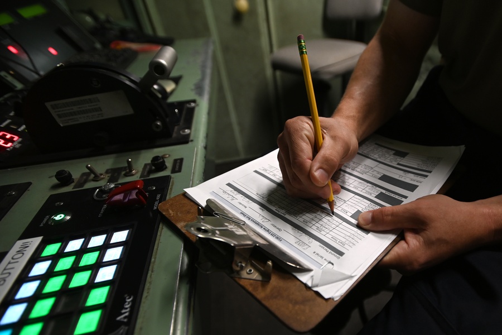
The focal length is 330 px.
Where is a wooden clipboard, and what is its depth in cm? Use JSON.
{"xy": [280, 283], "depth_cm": 29.6}
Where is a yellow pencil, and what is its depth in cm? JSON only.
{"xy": [312, 103], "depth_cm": 38.0}
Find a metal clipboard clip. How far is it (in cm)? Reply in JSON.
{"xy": [236, 247], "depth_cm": 28.3}
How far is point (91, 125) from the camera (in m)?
0.483
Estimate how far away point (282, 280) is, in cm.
29.9
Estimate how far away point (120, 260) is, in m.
0.308
